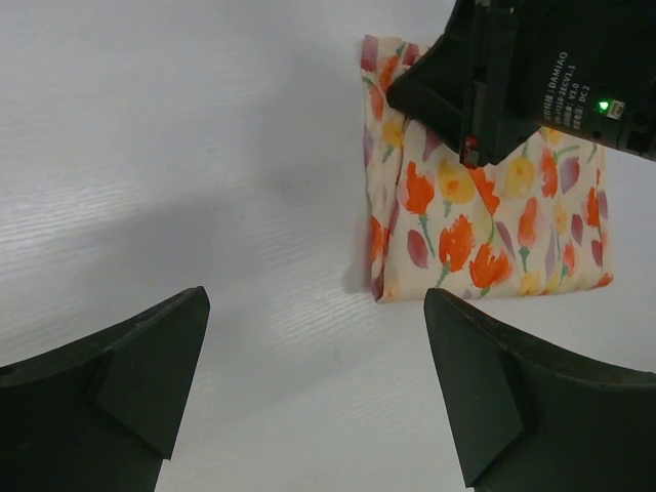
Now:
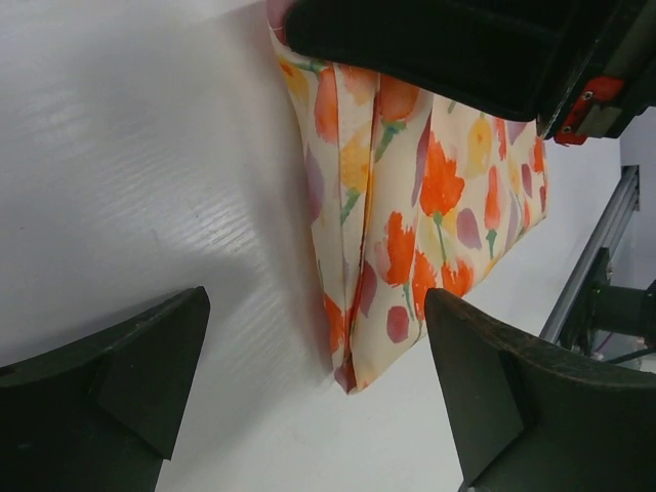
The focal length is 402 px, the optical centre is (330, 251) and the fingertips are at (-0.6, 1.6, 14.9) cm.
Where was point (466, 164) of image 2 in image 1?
[503, 187]
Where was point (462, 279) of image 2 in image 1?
[498, 267]
